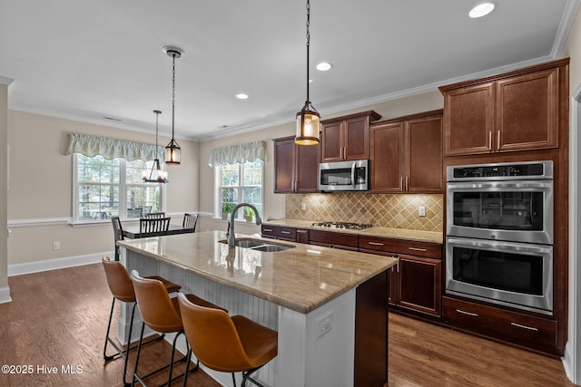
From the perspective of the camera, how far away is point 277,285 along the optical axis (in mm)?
1428

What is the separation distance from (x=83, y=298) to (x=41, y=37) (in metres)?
2.94

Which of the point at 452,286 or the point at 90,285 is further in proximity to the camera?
the point at 90,285

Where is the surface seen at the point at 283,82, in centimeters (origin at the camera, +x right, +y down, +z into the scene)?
(-8, -137, 356)

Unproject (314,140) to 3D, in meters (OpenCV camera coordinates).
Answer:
(0.15, -0.34, 1.85)

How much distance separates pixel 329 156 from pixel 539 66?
93.8 inches

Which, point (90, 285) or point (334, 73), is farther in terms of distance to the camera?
point (90, 285)

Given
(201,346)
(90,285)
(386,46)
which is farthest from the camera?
(90,285)

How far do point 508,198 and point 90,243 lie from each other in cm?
634

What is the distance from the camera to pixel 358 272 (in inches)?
65.7

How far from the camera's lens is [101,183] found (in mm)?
5504

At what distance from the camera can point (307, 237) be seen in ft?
13.2

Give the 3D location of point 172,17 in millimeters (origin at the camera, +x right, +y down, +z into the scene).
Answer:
(-928, -1380, 2266)

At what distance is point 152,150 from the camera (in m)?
6.10

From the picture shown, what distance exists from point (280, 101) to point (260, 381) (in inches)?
141

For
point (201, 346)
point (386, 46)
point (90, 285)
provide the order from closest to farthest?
point (201, 346), point (386, 46), point (90, 285)

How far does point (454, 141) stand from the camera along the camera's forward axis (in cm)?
286

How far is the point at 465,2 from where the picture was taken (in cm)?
205

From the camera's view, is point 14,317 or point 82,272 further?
point 82,272

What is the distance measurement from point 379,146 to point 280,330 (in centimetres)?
293

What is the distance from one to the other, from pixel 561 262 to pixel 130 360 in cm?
356

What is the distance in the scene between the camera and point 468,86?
2.78 meters

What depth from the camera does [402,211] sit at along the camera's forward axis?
12.4ft
